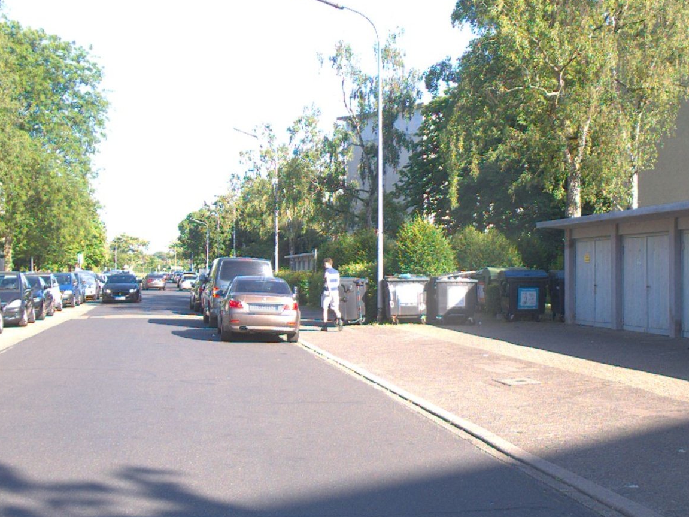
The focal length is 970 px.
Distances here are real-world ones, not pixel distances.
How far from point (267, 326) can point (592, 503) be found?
1509 cm

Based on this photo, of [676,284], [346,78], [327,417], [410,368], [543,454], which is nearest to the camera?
[543,454]

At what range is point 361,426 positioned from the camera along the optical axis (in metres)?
10.2

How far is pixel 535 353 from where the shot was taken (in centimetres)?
1810

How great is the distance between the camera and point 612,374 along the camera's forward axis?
14.3m

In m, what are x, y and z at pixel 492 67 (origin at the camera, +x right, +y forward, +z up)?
(4.68, 30.72, 5.75)

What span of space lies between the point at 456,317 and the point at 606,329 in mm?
4266

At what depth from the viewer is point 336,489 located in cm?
711

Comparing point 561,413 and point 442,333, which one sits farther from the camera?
point 442,333

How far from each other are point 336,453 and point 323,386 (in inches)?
199

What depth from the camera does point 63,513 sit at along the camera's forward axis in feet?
20.7

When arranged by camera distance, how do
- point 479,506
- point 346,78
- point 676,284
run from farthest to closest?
point 346,78, point 676,284, point 479,506

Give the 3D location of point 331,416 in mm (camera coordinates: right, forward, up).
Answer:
(-142, 10771, -1675)

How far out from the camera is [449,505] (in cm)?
667

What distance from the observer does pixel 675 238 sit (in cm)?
2100

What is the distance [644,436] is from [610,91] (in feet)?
90.2

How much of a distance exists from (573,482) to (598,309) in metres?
18.6

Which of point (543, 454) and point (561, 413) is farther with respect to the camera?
point (561, 413)

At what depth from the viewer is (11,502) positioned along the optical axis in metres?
6.53

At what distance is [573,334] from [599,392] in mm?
10858

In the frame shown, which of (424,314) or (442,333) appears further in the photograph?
(424,314)

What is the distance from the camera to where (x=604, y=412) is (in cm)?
1072

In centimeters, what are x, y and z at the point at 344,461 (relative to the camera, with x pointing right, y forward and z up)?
(0, 822, -165)
